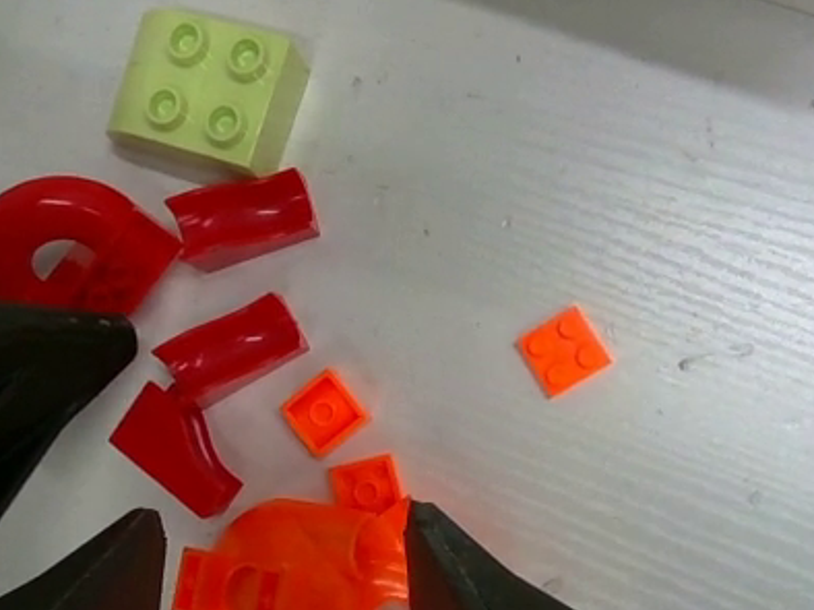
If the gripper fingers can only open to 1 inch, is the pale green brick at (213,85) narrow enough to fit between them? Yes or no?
no
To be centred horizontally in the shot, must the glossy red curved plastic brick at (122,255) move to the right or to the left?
right
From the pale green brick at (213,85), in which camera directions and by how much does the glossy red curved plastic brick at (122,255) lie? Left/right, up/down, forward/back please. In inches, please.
0.9 inches left, 1.5 inches down, 0.3 inches forward
